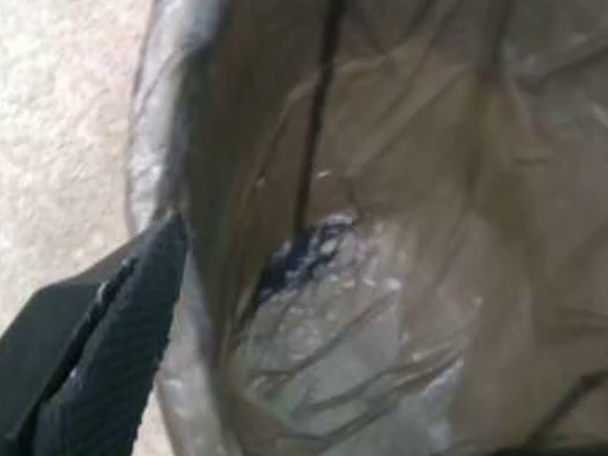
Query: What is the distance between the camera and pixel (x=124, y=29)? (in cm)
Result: Roughly 46.8 cm.
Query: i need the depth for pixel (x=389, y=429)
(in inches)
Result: About 14.6 in from the camera.
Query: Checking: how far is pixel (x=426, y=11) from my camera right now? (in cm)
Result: 28.2 cm or so.
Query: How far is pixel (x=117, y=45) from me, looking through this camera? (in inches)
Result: Roughly 18.2 in from the viewpoint.
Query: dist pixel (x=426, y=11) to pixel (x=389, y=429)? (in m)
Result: About 0.201 m.
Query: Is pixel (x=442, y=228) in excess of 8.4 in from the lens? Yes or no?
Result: yes
